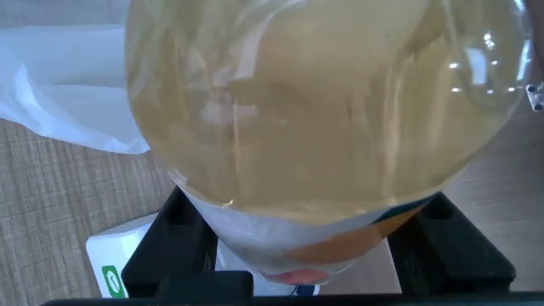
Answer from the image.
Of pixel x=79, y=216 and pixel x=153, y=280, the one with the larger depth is pixel x=79, y=216.
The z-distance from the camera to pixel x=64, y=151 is 6 inches.
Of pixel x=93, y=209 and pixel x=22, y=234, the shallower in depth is pixel x=22, y=234.
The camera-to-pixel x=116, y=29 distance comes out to 8 inches.
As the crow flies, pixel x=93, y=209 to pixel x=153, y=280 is 5 inches.
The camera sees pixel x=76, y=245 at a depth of 6 inches.
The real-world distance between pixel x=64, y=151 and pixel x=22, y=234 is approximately 2 inches.
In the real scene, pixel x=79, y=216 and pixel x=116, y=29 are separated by 5 inches, point to point.
